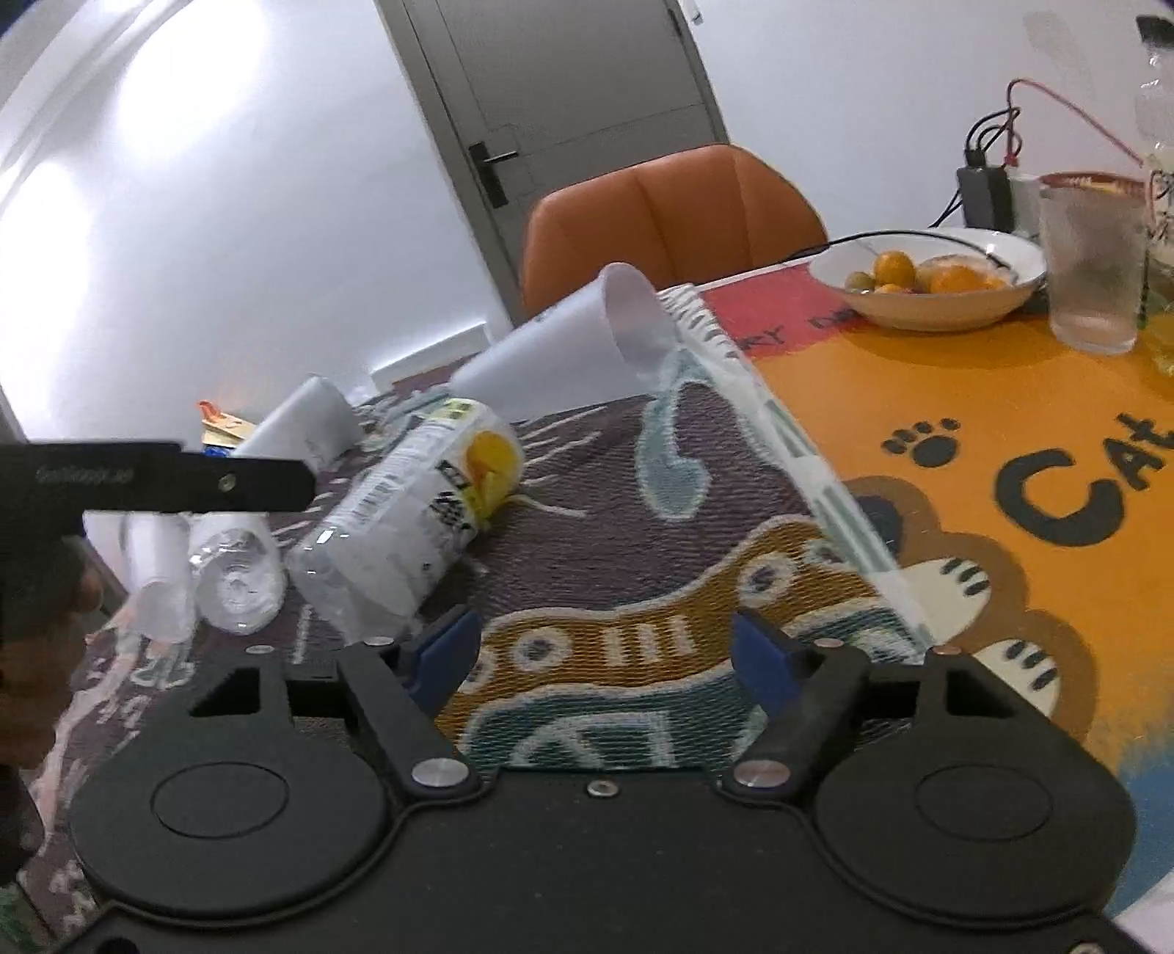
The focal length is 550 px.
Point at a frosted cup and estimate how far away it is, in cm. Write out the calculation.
Location: (569, 341)
Opposite edges: (536, 317), (595, 404)
Apparent size = sqrt((595 - 536)^2 + (404 - 317)^2) = 105 px
True size: about 6.7 cm
Distance from the camera = focal length * true size / apparent size = 550 * 6.7 / 105 = 35.1 cm
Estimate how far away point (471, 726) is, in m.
0.176
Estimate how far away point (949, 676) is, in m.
0.076
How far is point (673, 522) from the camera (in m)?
0.237
